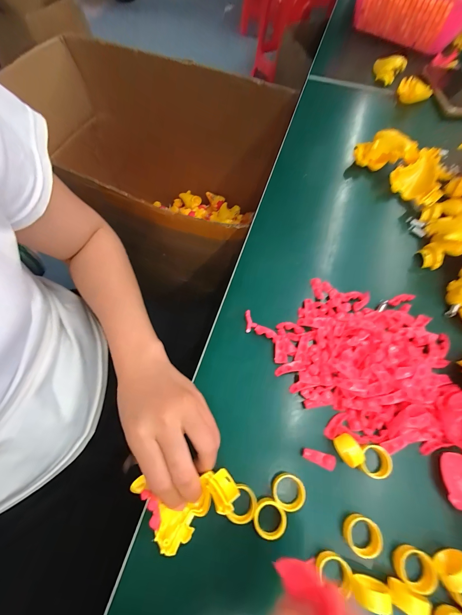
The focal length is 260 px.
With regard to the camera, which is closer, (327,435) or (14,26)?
(327,435)

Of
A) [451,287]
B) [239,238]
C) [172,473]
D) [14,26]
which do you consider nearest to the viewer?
[172,473]

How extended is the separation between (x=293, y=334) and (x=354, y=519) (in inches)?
6.39

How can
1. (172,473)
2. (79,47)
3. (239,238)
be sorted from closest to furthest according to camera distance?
(172,473), (239,238), (79,47)

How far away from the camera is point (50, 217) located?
0.277 m

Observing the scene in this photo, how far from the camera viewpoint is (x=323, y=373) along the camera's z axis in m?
0.252

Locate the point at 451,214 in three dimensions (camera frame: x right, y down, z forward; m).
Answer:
(0.271, -0.114, 0.313)

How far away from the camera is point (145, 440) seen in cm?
19.4

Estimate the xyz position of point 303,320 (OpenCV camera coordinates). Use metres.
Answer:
(0.078, 0.014, 0.277)

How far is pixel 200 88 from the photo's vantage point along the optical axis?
58.6cm

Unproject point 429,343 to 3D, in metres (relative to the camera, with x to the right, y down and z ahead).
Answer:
(0.206, 0.038, 0.265)

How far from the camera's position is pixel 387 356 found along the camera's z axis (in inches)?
9.48

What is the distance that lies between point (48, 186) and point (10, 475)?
0.976 feet

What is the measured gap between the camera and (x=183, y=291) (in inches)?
22.19

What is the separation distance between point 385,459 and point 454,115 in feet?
1.757

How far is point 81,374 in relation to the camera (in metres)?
0.315

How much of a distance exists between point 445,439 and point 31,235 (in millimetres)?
461

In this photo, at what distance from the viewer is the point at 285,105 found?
0.527 m

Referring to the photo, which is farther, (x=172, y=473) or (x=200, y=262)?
(x=200, y=262)

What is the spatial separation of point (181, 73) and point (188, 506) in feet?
2.580

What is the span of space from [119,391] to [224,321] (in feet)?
0.417

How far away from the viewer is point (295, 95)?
494 mm

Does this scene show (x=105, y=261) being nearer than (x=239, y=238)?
Yes
